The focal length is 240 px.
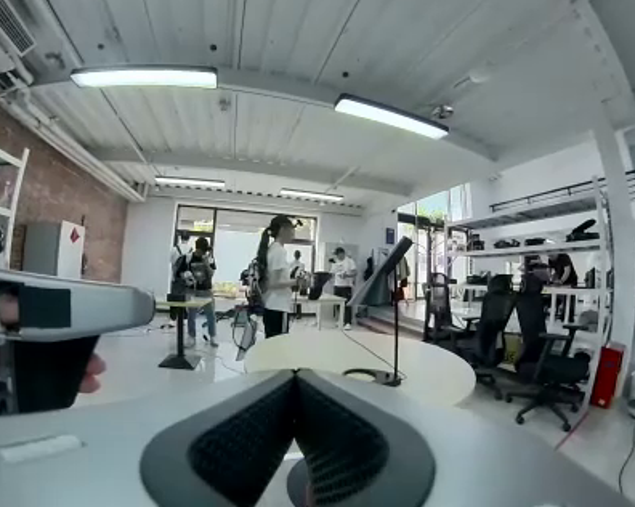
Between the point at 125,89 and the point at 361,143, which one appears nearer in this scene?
the point at 125,89

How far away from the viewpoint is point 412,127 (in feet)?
5.935

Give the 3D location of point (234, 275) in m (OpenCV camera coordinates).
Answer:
(-1.457, 0.385, 4.123)

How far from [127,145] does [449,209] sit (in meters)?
5.861

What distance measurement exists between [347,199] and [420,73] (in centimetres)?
279.7

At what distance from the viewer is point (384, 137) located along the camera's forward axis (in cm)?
250.7

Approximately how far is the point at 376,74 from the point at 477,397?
2.695 m

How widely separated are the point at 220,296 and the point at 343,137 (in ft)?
10.658

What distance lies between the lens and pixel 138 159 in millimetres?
2635

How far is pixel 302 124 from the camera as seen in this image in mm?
2335

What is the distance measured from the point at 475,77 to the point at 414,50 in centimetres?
44.3

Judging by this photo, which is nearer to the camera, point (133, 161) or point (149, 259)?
point (133, 161)

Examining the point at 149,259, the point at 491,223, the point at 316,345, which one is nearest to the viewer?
the point at 316,345

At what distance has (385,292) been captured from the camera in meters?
0.746

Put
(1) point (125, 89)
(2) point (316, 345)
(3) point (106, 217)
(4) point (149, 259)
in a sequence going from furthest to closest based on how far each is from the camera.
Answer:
(4) point (149, 259) > (3) point (106, 217) > (1) point (125, 89) > (2) point (316, 345)

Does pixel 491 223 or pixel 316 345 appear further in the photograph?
pixel 491 223

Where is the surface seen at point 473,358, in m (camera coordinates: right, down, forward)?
(1.253, 0.828, 1.681)

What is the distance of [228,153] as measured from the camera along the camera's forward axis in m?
2.910

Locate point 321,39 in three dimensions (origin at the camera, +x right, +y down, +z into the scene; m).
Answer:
(0.049, -1.408, 1.295)

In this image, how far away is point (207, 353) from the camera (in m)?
2.334

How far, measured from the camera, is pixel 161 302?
1861 millimetres

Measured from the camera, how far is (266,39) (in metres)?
1.277

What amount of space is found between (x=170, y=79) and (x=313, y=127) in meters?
1.494
